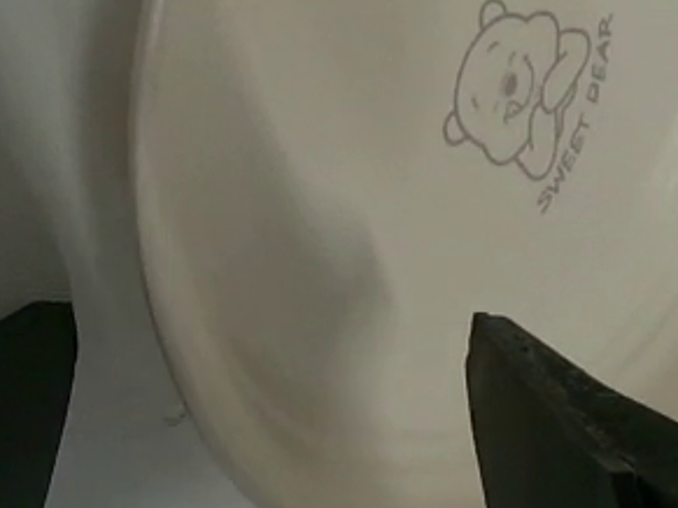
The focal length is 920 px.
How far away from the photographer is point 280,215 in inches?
6.53

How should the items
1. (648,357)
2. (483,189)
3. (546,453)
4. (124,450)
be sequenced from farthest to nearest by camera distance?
(648,357)
(483,189)
(124,450)
(546,453)

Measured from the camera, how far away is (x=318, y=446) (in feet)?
0.59

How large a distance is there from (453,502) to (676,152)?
0.327 ft

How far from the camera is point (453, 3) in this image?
17.8 centimetres

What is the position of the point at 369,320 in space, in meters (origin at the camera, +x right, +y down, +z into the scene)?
(0.006, 0.013, 0.185)

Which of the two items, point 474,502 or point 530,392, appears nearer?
point 530,392

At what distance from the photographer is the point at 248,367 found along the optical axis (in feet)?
0.55

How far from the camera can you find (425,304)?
19.3cm

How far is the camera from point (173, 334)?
15.4 centimetres

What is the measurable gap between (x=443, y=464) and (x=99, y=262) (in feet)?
0.30

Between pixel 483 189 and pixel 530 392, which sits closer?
pixel 530 392

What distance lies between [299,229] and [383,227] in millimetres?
21

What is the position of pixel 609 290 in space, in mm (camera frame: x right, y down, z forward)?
(65, 9, 224)

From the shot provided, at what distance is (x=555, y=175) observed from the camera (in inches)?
8.18

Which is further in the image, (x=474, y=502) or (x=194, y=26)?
(x=474, y=502)

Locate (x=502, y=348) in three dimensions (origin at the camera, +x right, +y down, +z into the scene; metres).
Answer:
(0.022, 0.013, 0.124)

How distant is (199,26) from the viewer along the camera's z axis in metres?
0.15

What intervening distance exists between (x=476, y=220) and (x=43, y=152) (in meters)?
0.10

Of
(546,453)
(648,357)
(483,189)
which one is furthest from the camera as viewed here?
(648,357)

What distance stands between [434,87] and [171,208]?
0.202 ft

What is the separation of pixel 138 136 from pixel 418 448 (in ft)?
0.31

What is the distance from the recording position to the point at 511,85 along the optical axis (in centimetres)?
19.4
